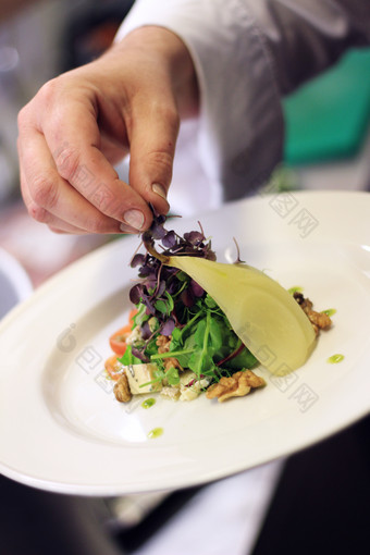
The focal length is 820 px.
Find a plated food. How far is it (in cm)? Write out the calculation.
Location: (205, 323)
Opposite edges: (113, 334), (329, 325)
Apparent span = √((329 − 113)² + (334 − 325)²) = 216 px
True span ≈ 13.0 cm
Depth = focal length × true span / apparent span = 820 × 13.0 / 216 = 49.4 cm
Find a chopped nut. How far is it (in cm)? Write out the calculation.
Location: (234, 385)
Opposite edges: (206, 395), (262, 378)
Apparent span = √((262 − 206)² + (395 − 378)²) = 59 px
True span ≈ 3.4 cm
Depth = focal length × true span / apparent span = 820 × 3.4 / 59 = 47.3 cm
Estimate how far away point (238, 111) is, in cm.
68.7
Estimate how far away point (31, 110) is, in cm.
51.9
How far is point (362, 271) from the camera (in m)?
0.523
